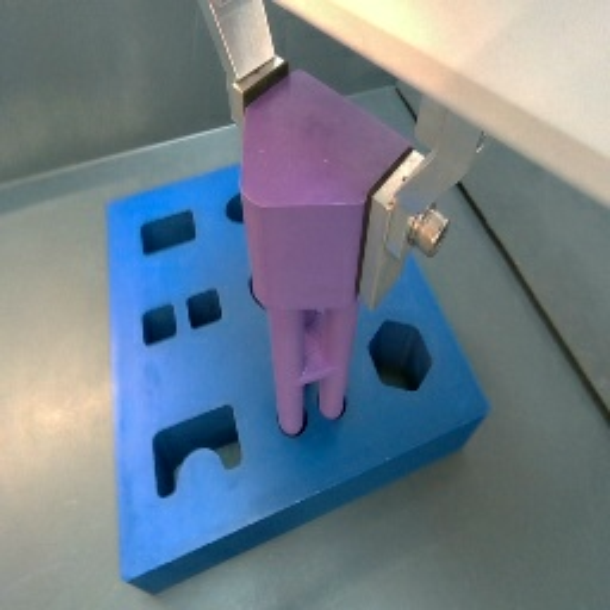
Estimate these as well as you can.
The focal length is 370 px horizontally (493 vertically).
Between point [189, 356] and point [325, 332], the greater distance from the camera belongs to point [189, 356].
From where the picture was taken, point [532, 391] is about 29.7cm away.
From the lens, point [17, 27] is about 33.6cm away.
Depth-wise, of point [384, 587] and point [158, 296], the nearer is point [384, 587].
The estimated depth of point [520, 160] from the camera is 35.2cm.
The distance separating point [158, 296] and point [17, 27] is roughly 24.6cm.
